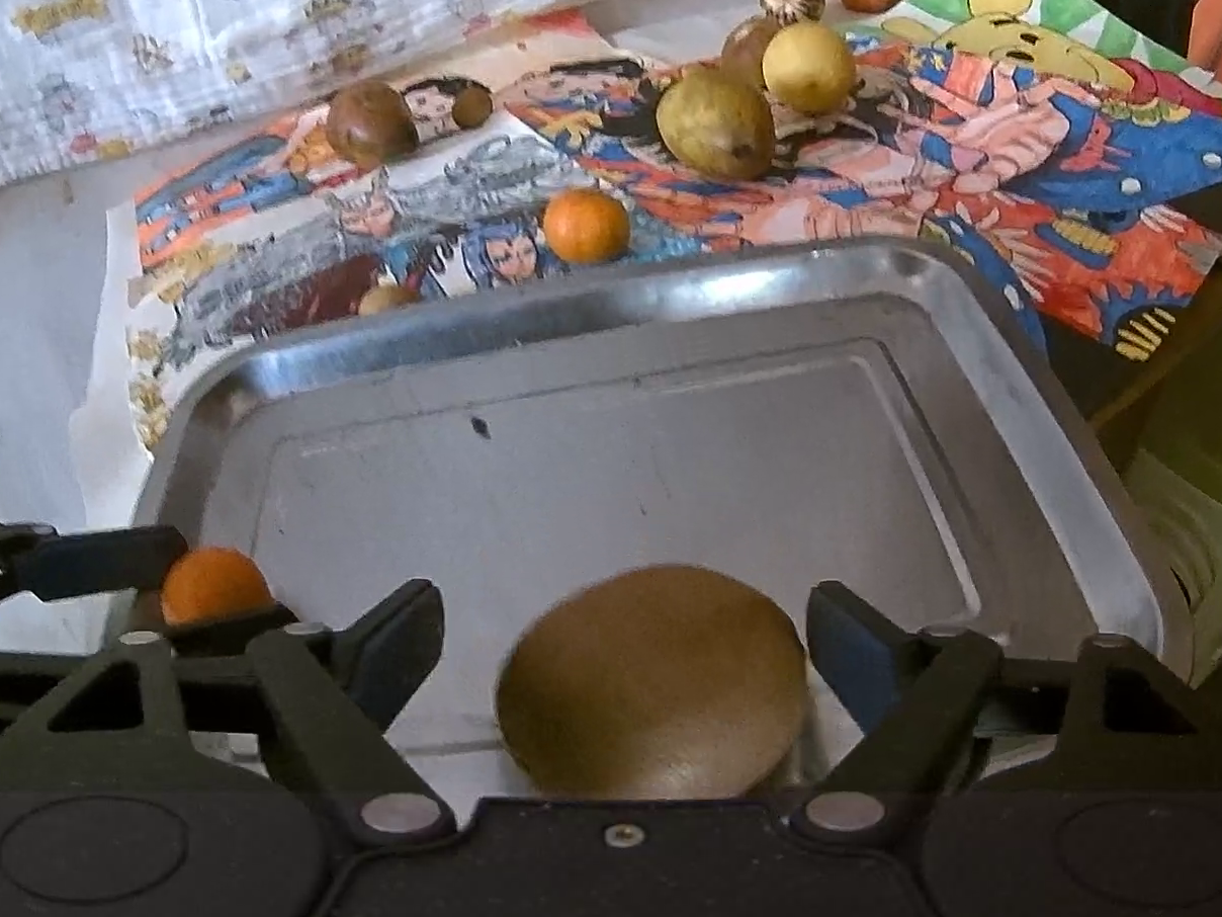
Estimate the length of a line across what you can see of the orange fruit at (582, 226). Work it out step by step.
Physical size ≈ 3.6 cm
Edge pixels: (543, 226), (629, 226)
Apparent size = 629 - 543 = 86 px
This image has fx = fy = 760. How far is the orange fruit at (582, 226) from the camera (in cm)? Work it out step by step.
Depth = focal length × physical size / apparent size = 760 × 3.6 / 86 = 31.8 cm
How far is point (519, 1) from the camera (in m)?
0.506
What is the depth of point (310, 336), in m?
0.270
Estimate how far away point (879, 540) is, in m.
0.199
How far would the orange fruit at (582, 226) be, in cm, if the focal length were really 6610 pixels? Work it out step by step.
Depth = focal length × physical size / apparent size = 6610 × 3.6 / 86 = 276.7 cm
